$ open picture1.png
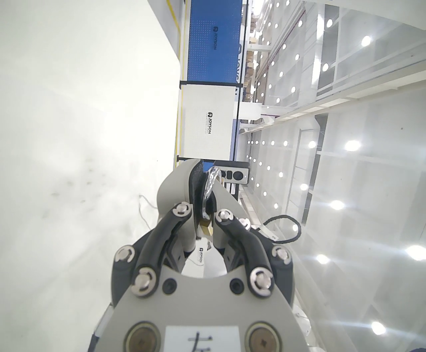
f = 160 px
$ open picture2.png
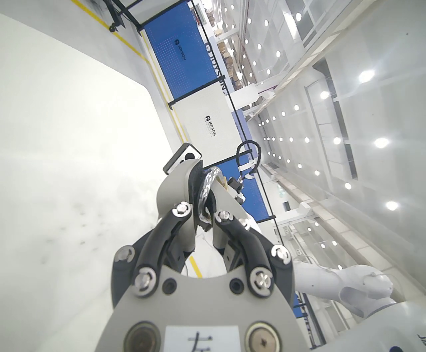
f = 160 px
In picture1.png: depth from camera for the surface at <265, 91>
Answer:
5.94 m
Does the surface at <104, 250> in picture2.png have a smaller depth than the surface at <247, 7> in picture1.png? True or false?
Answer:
true
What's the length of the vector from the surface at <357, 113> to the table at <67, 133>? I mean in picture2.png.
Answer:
4.85 m
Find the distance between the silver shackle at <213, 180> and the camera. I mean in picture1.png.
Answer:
0.13 m
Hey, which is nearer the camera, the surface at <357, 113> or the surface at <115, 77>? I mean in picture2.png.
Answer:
the surface at <115, 77>
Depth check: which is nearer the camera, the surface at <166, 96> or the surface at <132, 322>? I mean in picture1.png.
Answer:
the surface at <132, 322>
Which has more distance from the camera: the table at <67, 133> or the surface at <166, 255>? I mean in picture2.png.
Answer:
the table at <67, 133>
